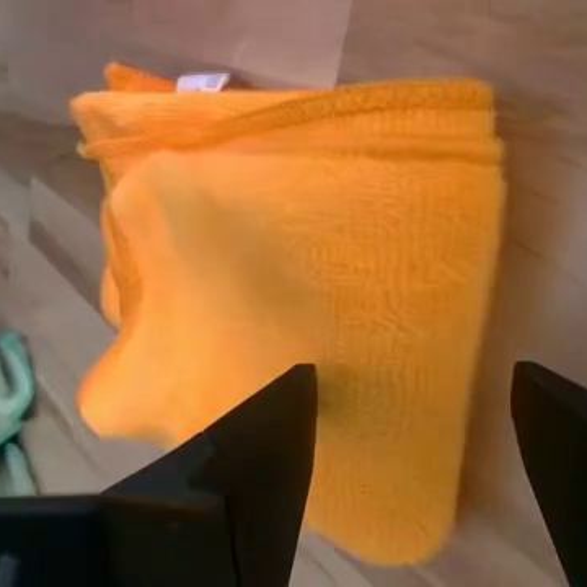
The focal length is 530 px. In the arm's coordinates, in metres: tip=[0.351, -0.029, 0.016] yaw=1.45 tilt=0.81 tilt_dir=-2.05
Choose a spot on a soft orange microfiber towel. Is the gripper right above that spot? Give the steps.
Soft orange microfiber towel: at (304, 203)
Spot straight below the gripper: (466, 372)
Error right in the image: about -0.032 m
Error up in the image: about 0.038 m
Image right, in the arm's axes = (cos(yaw), sin(yaw)) = (cos(1.45), sin(1.45)) = (0.121, 0.993)
Image up, in the arm's axes = (-sin(yaw), cos(yaw)) = (-0.993, 0.121)
Move = error right * image right + error up * image up = -0.032 * (0.121, 0.993) + 0.038 * (-0.993, 0.121) = (-0.042, -0.027) m
New position = tip + move = (0.351, -0.029) + (-0.042, -0.027) = (0.309, -0.056) m
Length of the move = sqrt((-0.042)^2 + (-0.027)^2) = 0.050 m
Lined up (within 0.02 m)? 0.050 >= 0.02, so no
